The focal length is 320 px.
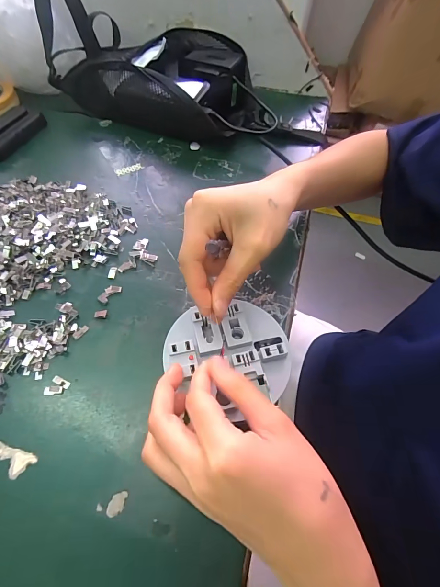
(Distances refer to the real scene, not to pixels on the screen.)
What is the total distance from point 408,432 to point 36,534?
0.270m

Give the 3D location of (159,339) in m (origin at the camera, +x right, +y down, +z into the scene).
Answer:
(-0.056, 0.040, 0.285)

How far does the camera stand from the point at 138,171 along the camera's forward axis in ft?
1.316

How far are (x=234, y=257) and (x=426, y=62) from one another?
4.072 feet

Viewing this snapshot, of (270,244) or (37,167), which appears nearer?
(270,244)

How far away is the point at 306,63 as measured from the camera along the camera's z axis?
0.470m

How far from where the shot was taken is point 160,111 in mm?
411

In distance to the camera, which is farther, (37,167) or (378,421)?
(37,167)

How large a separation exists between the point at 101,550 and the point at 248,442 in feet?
0.427

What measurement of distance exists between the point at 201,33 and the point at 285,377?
454 millimetres

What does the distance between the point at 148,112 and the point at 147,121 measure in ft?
0.043

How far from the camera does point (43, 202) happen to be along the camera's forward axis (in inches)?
13.59

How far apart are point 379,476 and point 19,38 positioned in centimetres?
64.6

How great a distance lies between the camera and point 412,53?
1.013 meters

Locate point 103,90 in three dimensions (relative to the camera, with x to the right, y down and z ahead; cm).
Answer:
(-17.4, -30.1, 44.5)

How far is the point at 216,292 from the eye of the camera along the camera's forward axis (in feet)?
0.734

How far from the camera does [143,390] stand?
262 millimetres

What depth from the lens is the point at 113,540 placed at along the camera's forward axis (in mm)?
207

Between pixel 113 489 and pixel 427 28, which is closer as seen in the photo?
pixel 113 489

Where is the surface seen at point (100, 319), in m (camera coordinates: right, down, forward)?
(-0.112, 0.023, 0.288)

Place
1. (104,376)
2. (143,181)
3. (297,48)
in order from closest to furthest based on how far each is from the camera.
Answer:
(104,376) → (143,181) → (297,48)

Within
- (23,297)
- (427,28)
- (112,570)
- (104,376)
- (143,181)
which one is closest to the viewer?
(112,570)

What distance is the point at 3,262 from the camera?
30.2 centimetres
